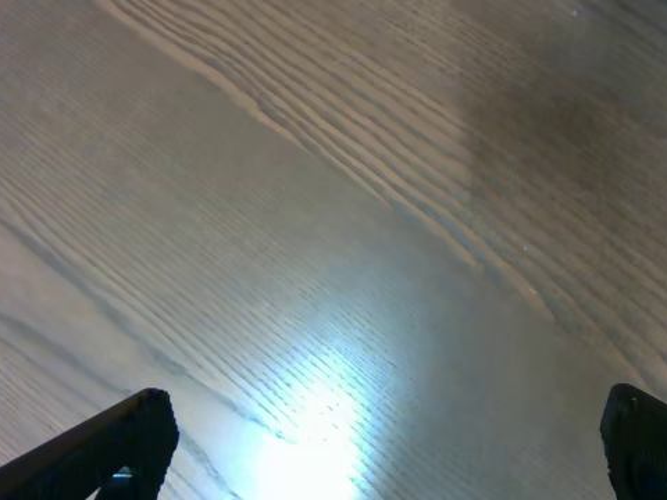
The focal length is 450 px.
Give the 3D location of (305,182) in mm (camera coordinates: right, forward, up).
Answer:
(-20, 338, 50)

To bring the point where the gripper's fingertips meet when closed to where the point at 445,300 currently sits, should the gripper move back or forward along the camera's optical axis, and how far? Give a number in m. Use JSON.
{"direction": "forward", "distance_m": 0.220}

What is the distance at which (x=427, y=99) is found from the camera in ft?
1.04

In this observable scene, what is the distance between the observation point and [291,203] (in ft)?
1.12

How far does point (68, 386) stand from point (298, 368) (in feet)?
0.63

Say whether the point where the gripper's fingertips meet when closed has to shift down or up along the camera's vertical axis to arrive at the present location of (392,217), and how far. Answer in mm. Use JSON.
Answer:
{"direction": "up", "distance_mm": 57}

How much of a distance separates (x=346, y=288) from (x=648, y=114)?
24.0 centimetres

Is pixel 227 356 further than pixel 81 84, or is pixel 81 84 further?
pixel 81 84

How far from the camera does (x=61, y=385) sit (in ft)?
1.26

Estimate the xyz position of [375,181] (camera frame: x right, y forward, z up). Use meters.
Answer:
(0.031, 0.326, 0.050)

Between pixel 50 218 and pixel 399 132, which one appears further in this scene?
pixel 50 218

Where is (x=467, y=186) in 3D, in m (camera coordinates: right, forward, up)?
(0.095, 0.312, 0.045)

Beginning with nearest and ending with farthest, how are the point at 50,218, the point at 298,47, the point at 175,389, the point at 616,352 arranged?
1. the point at 616,352
2. the point at 298,47
3. the point at 175,389
4. the point at 50,218

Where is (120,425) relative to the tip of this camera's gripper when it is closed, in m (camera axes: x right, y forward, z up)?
(-0.045, -0.014, 0.004)

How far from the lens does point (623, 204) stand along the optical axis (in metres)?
0.29

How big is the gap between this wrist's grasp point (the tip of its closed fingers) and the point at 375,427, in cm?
25.2

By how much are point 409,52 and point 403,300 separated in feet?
0.59

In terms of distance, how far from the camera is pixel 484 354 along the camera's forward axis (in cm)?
30.9

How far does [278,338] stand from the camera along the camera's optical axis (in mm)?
343

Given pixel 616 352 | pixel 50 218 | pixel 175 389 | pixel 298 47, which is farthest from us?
pixel 50 218

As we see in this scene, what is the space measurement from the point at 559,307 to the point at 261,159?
240mm

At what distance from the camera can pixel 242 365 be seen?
13.75 inches

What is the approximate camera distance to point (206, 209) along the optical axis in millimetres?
355

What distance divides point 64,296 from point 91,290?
24mm

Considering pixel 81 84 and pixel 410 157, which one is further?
pixel 81 84

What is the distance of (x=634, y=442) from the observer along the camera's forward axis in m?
0.08
